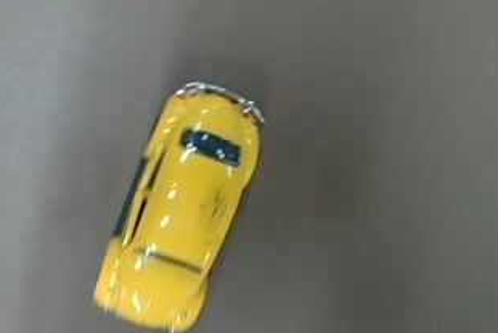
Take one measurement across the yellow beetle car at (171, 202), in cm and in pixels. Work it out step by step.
Physical span ~ 4.3 cm
Edges: (131, 187), (229, 224)
Span in pixels = sqrt((229 - 131)**2 + (224 - 187)**2) = 105 px
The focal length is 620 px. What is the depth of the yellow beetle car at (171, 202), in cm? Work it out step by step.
Depth = focal length * physical span / span in pixels = 620 * 4.3 / 105 = 25.4 cm
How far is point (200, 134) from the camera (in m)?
0.246
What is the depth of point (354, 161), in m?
0.283
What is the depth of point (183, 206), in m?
0.247
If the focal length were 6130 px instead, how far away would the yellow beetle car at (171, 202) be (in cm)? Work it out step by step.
Depth = focal length * physical span / span in pixels = 6130 * 4.3 / 105 = 251.0 cm
